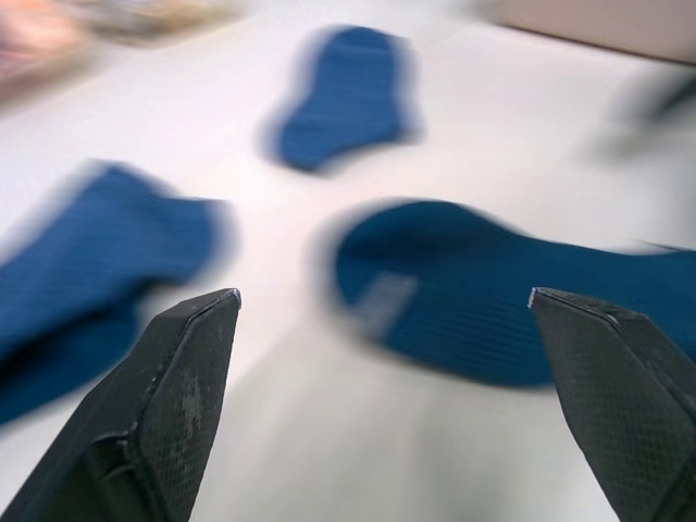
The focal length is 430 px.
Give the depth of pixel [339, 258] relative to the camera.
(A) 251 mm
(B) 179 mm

B

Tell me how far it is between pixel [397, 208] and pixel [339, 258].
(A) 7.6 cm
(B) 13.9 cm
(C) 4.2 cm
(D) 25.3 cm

C

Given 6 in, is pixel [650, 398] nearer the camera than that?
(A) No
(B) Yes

B

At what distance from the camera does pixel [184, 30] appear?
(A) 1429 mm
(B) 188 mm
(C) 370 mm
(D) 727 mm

C

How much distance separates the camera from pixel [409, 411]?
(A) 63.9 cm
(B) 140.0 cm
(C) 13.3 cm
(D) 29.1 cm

C

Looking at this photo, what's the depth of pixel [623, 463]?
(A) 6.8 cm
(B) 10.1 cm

A

